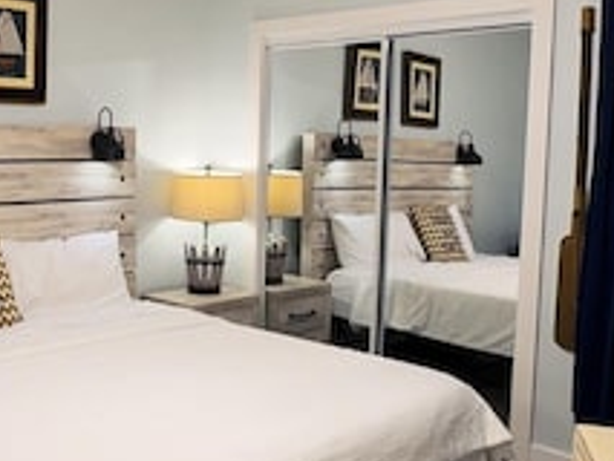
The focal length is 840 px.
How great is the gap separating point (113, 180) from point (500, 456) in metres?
2.07

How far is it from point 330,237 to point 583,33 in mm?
1597

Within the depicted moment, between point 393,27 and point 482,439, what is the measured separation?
6.39ft

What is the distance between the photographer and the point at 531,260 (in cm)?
368

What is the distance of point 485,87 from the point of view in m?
3.82

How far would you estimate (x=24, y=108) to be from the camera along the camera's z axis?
365cm

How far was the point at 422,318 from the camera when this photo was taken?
13.4 ft

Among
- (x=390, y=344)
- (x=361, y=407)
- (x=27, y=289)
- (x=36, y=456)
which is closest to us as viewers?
(x=36, y=456)

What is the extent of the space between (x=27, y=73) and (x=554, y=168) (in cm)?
226

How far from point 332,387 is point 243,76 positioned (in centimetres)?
234

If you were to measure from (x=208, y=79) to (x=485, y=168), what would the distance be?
1.54 m

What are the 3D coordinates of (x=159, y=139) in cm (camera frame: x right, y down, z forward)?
(-77, -47, 430)

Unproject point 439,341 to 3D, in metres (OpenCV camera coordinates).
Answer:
(0.57, 0.50, 4.05)

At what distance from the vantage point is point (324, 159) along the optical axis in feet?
14.3

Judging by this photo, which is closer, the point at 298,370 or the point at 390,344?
the point at 298,370

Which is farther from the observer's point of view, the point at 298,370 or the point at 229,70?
the point at 229,70

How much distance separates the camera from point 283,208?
177 inches

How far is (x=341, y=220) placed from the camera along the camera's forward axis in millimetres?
4312

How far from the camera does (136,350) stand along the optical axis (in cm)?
300

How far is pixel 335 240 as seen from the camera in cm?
436

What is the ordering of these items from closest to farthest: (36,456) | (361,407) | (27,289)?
(36,456)
(361,407)
(27,289)

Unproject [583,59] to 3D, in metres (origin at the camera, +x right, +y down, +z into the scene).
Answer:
(0.98, -0.63, 3.33)

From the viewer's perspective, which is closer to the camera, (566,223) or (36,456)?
(36,456)
